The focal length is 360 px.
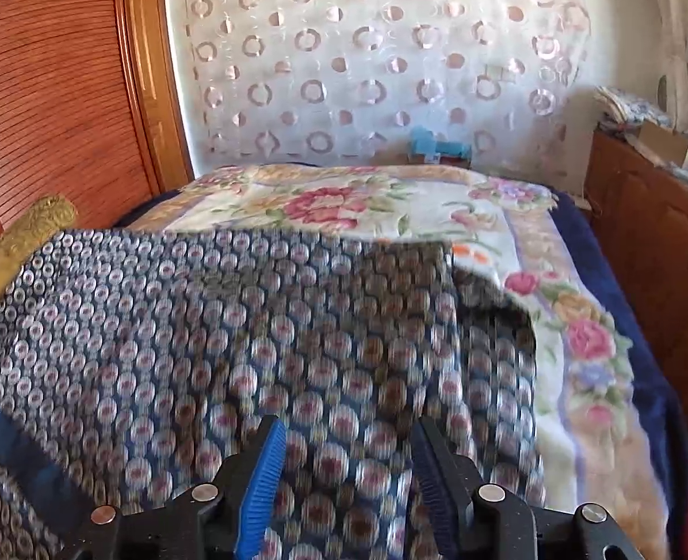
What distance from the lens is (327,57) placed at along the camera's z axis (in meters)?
1.744

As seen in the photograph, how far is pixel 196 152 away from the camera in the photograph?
2.232 m

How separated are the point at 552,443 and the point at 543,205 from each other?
991mm

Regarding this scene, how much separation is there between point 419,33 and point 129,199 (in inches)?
64.12

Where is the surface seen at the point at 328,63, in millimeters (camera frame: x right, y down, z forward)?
(-87, -1248, 1764)

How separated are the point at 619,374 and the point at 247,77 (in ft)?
7.406

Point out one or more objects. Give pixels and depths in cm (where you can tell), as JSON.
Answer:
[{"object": "floral bedspread", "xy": [351, 203], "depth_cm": 115.2}, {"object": "gold blanket", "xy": [23, 243]}]

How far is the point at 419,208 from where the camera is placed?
109.7 centimetres

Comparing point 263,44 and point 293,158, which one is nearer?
point 263,44

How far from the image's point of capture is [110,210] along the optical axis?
1103 millimetres

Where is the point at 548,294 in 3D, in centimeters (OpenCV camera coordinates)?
(41.4, 1.5, 63.9)

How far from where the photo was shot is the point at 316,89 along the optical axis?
186.7cm

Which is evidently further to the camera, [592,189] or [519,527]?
[592,189]

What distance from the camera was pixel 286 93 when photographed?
1.914 metres

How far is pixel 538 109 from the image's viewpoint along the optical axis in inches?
62.00

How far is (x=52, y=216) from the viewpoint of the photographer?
46.4cm

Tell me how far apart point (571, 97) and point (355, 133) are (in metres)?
1.268

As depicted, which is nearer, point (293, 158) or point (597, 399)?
point (597, 399)
